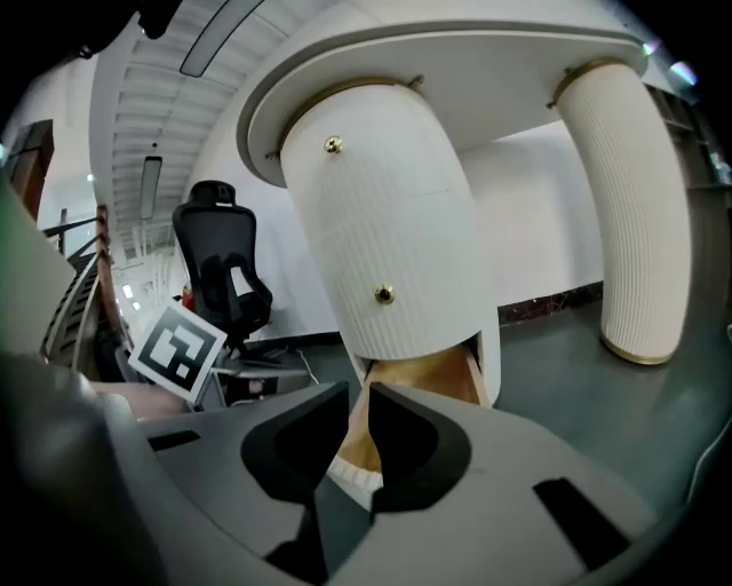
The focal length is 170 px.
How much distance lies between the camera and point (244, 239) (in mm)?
890

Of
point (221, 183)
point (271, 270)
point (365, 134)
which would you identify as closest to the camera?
point (365, 134)

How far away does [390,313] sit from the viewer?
0.24m

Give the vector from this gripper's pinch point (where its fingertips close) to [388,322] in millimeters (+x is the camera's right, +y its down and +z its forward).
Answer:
(38, -14, 134)

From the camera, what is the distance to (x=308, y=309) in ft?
3.45

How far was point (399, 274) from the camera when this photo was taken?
0.22 meters

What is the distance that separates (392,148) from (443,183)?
8.6 centimetres

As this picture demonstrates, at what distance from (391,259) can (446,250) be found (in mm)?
76

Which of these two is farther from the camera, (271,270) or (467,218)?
(271,270)

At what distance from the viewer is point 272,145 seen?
26.8cm

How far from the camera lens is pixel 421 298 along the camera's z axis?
225 millimetres

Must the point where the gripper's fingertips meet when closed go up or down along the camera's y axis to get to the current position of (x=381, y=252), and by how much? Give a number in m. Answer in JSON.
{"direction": "up", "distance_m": 0.109}

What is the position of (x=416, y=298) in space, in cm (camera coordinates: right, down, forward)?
(6.8, 0.5, 22.6)

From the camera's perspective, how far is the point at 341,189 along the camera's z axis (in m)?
0.22

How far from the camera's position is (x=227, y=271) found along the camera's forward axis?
29.27 inches

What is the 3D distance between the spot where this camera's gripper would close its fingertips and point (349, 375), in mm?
670

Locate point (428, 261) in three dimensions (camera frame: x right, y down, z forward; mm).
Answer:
(81, -43, 216)

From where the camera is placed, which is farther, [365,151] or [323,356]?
[323,356]

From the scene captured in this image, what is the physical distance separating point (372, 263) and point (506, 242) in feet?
2.11

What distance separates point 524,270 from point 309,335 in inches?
47.55

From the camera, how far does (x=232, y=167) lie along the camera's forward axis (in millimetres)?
1007

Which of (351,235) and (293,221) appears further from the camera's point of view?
(293,221)

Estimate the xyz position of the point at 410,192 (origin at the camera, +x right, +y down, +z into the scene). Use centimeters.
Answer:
(5.7, -13.3, 20.2)

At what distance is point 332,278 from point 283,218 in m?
0.93

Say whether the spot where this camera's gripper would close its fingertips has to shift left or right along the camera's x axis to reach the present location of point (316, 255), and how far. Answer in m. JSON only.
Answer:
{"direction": "left", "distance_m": 0.076}

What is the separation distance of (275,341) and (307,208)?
4.241ft

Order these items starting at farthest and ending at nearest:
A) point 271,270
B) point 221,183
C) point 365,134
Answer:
point 271,270, point 221,183, point 365,134
